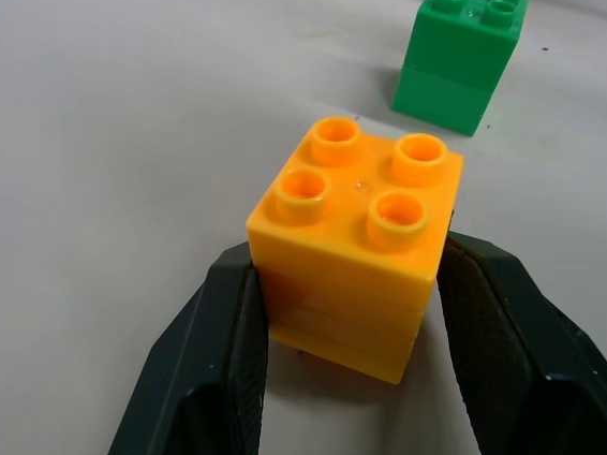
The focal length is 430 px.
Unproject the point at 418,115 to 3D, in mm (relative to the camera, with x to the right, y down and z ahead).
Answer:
(42, -41, 153)

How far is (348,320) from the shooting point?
0.082 m

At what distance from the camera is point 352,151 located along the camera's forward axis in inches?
3.31

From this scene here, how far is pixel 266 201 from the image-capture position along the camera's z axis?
7.8 centimetres

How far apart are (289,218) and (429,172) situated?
0.091 feet

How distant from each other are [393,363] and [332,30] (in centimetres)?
15.3

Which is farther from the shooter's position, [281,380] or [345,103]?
[345,103]

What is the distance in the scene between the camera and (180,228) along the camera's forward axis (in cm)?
11.8

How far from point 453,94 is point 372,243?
0.304 ft

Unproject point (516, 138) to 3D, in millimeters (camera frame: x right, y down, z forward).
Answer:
(78, -33, 153)

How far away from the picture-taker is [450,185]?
0.264 feet

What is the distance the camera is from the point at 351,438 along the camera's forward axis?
0.284 ft

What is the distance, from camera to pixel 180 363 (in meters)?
0.061

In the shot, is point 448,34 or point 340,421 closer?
point 340,421

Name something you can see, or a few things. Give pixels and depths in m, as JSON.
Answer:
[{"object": "studded yellow-orange cube", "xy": [351, 245], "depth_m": 0.072}]

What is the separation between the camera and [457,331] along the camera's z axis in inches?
3.34

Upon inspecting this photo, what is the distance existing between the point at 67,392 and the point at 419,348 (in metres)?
0.079
